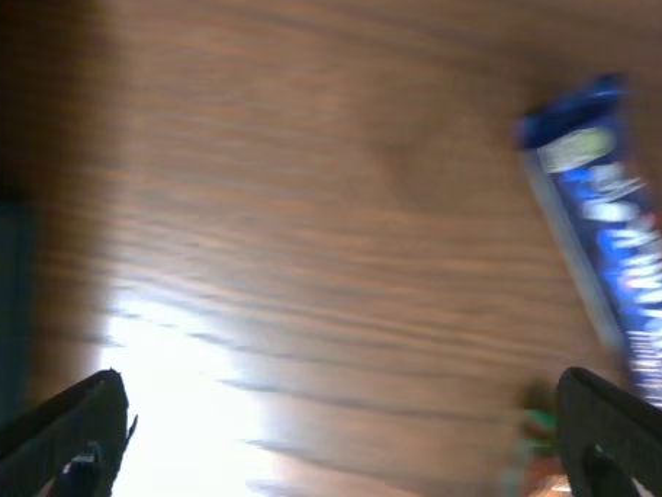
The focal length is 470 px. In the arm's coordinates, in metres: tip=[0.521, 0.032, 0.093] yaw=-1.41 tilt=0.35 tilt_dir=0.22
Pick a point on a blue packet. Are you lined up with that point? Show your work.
Blue packet: pixel (588, 185)
Where the gripper would land: (340, 299)
Gap right in the picture ≈ 0.087 m
Gap up in the picture ≈ 0.047 m
Picture right, in the arm's axes = (cos(yaw), sin(yaw)) = (cos(-1.41), sin(-1.41)) = (0.160, -0.987)
Picture up, in the arm's axes = (-sin(yaw), cos(yaw)) = (0.987, 0.160)
Move = gap right × picture right + gap up × picture up = 0.087 × (0.160, -0.987) + 0.047 × (0.987, 0.160) = (0.060, -0.078) m
Target = tip + move = (0.521, 0.032) + (0.060, -0.078) = (0.581, -0.046) m
Distance to move = √(0.060² + (-0.078)²) = 0.098 m
Lined up (within 0.02 m)? 0.098 ≥ 0.02, so no
